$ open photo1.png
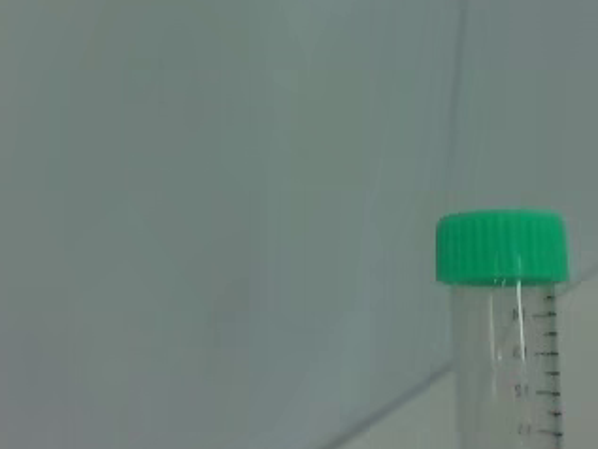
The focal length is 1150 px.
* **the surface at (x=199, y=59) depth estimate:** 46.5cm
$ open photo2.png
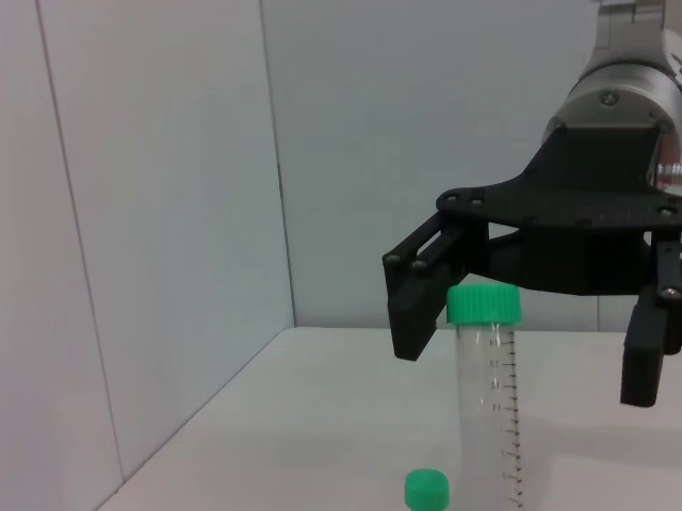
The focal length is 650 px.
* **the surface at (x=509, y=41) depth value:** 72.3cm
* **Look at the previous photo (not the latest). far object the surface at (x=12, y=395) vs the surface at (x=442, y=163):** The surface at (x=442, y=163)
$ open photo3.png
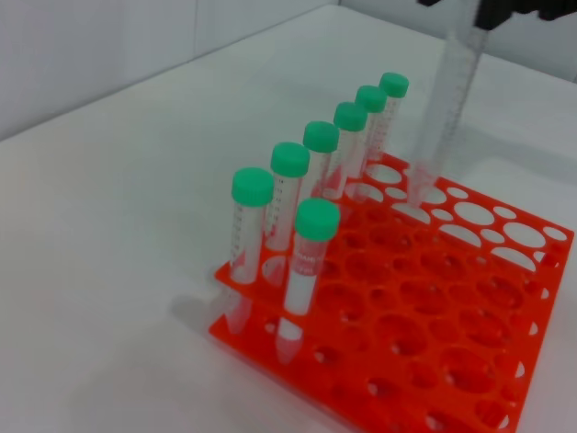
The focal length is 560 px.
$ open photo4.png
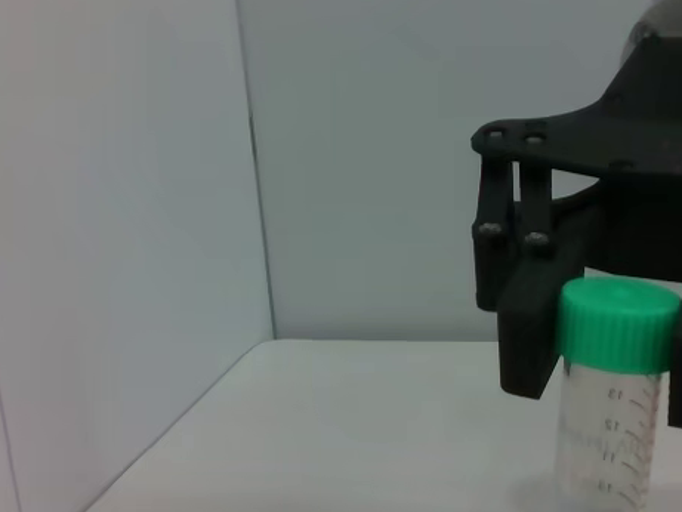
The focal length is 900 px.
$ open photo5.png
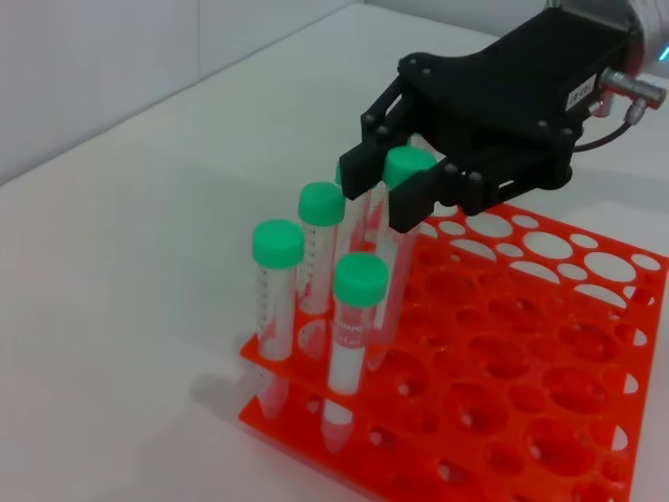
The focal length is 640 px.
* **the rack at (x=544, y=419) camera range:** 28.1cm
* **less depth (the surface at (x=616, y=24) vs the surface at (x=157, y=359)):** The surface at (x=616, y=24)
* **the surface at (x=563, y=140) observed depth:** 24.9cm
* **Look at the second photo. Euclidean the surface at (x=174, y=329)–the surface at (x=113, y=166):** 16.9cm
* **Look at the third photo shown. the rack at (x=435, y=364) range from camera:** 28.6cm
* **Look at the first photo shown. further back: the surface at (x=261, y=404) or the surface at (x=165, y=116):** The surface at (x=261, y=404)
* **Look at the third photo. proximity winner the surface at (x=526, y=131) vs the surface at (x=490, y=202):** The surface at (x=490, y=202)
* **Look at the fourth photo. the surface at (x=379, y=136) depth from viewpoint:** 79.9cm
